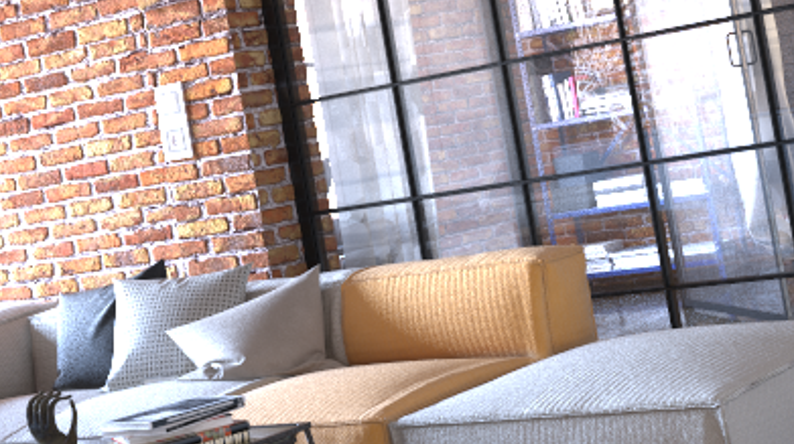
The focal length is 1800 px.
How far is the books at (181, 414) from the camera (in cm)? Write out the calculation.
Edges: (109, 433), (242, 397)
Actual size ≈ 30.6 cm
Size in pixels = √((242 - 109)² + (433 - 397)²) = 138 px
Distance = focal length · actual size / size in pixels = 1800 · 30.6 / 138 = 399.1 cm
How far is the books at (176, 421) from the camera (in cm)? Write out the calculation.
Edges: (102, 430), (243, 406)
Actual size ≈ 31.8 cm
Size in pixels = √((243 - 102)² + (430 - 406)²) = 143 px
Distance = focal length · actual size / size in pixels = 1800 · 31.8 / 143 = 400.3 cm
